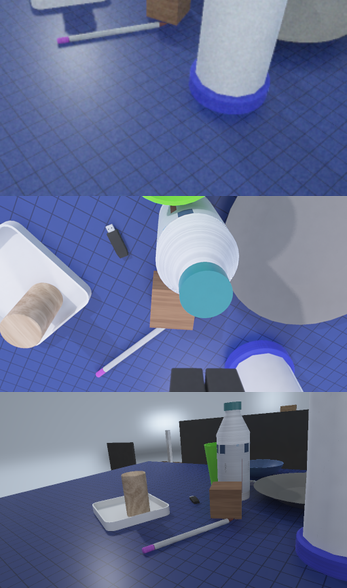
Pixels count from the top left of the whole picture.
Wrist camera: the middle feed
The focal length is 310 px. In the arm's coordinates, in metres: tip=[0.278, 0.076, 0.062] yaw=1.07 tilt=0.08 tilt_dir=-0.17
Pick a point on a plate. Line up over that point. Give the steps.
Plate: at (291, 256)
Spot straight below the gripper: (188, 283)
Error right in the picture ≈ 0.129 m
Error up in the picture ≈ -0.048 m (as if seen from straight overhead; perspective puts the point's pixel above the landing spot)
Picture right, in the arm's axes = (cos(yaw), sin(yaw)) = (cos(1.07), sin(1.07)) = (0.480, 0.877)
Picture up, in the arm's axes = (-sin(yaw), cos(yaw)) = (-0.877, 0.480)
Move = error right × picture right + error up × picture up = 0.129 × (0.480, 0.877) + (-0.048) × (-0.877, 0.480) = (0.104, 0.090) m
Target = tip + move = (0.278, 0.076) + (0.104, 0.090) = (0.382, 0.166) m
Distance to move = √(0.104² + 0.090²) = 0.138 m
Lined up to begin with (within 0.02 m)? 0.138 ≥ 0.02, so no
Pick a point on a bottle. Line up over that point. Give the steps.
Bottle: at (197, 256)
Spot straight below the gripper: (188, 283)
Error right in the picture ≈ 0.006 m
Error up in the picture ≈ 0.007 m
Picture right, in the arm's axes = (cos(yaw), sin(yaw)) = (cos(1.07), sin(1.07)) = (0.480, 0.877)
Picture up, in the arm's axes = (-sin(yaw), cos(yaw)) = (-0.877, 0.480)
Move = error right × picture right + error up × picture up = 0.006 × (0.480, 0.877) + 0.007 × (-0.877, 0.480) = (-0.003, 0.009) m
Target = tip + move = (0.278, 0.076) + (-0.003, 0.009) = (0.275, 0.085) m
Distance to move = √((-0.003)² + 0.009²) = 0.009 m
Lined up to begin with (within 0.02 m)? 0.009 < 0.02, so yes
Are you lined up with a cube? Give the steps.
Cube: at (168, 308)
Spot straight below the gripper: (188, 283)
Error right in the picture ≈ -0.009 m
Error up in the picture ≈ -0.089 m
Picture right, in the arm's axes = (cos(yaw), sin(yaw)) = (cos(1.07), sin(1.07)) = (0.480, 0.877)
Picture up, in the arm's axes = (-sin(yaw), cos(yaw)) = (-0.877, 0.480)
Move = error right × picture right + error up × picture up = -0.009 × (0.480, 0.877) + (-0.089) × (-0.877, 0.480) = (0.074, -0.051) m
Target = tip + move = (0.278, 0.076) + (0.074, -0.051) = (0.352, 0.025) m
Distance to move = √(0.074² + (-0.051)²) = 0.090 m
Lined up (within 0.02 m)? 0.090 ≥ 0.02, so no
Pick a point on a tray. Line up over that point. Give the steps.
Tray: at (34, 269)
Spot straight below the gripper: (188, 283)
Error right in the picture ≈ -0.160 m
Error up in the picture ≈ -0.065 m (as if seen from straight overhead; perspective puts the point's pixel above the landing spot)
Picture right, in the arm's axes = (cos(yaw), sin(yaw)) = (cos(1.07), sin(1.07)) = (0.480, 0.877)
Picture up, in the arm's axes = (-sin(yaw), cos(yaw)) = (-0.877, 0.480)
Move = error right × picture right + error up × picture up = -0.160 × (0.480, 0.877) + (-0.065) × (-0.877, 0.480) = (-0.020, -0.172) m
Target = tip + move = (0.278, 0.076) + (-0.020, -0.172) = (0.258, -0.096) m
Distance to move = √((-0.020)² + (-0.172)²) = 0.173 m
Lined up to begin with (within 0.02 m)? 0.173 ≥ 0.02, so no
